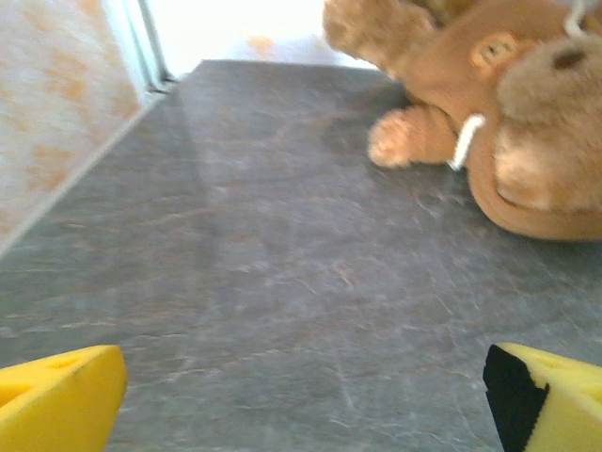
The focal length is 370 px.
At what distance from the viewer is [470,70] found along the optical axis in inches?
10.25

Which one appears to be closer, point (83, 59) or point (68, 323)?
point (68, 323)

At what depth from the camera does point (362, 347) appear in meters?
0.191

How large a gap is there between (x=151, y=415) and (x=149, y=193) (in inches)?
6.61

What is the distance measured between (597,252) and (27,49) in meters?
0.470

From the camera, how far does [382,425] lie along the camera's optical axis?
6.48 inches

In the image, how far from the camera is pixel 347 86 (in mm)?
399

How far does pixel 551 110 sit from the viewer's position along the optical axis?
194 millimetres

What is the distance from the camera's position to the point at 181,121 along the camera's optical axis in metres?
0.360

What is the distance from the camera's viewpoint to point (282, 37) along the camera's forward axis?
0.430 meters

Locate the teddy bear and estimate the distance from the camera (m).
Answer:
(499, 113), 0.222 m

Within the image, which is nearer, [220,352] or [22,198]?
[220,352]

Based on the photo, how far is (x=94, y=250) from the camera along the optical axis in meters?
0.246

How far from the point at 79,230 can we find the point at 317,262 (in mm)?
170

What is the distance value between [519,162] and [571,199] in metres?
0.032

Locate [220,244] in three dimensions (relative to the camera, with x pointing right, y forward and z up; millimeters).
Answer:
(-50, 245, -12)

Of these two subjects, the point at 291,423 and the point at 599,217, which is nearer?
the point at 291,423

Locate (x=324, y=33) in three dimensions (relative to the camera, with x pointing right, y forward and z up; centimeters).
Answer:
(2.7, 34.2, 18.0)
